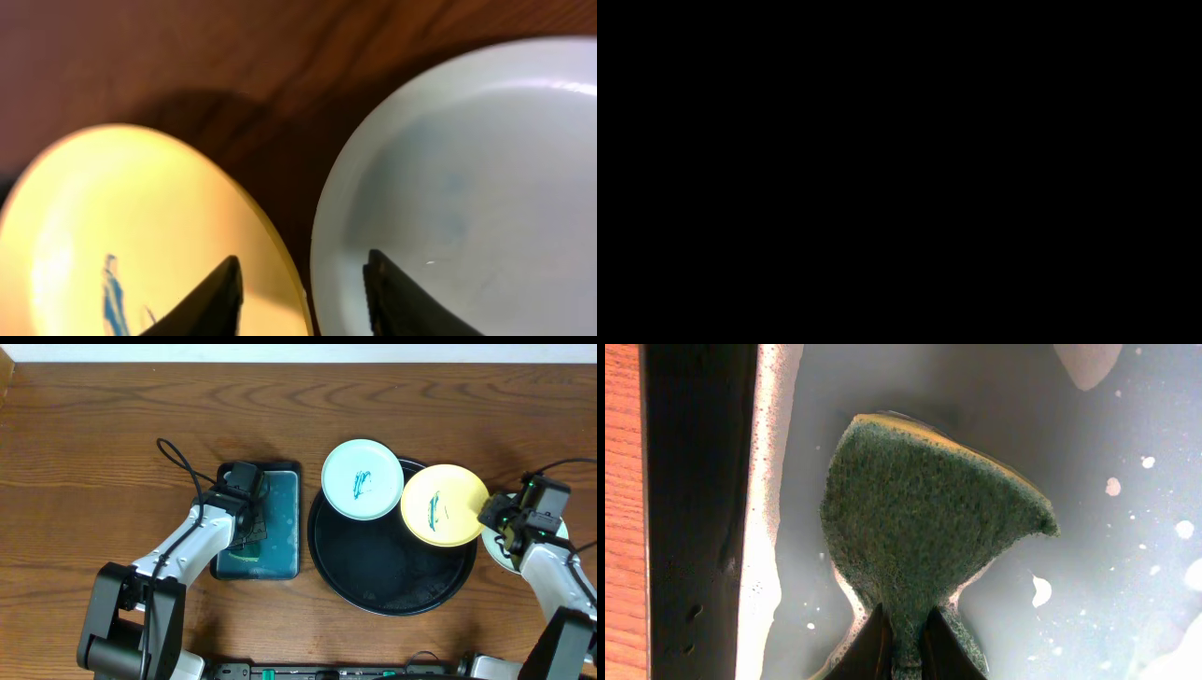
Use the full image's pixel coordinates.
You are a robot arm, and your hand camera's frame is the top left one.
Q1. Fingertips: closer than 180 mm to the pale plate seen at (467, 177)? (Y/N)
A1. Y

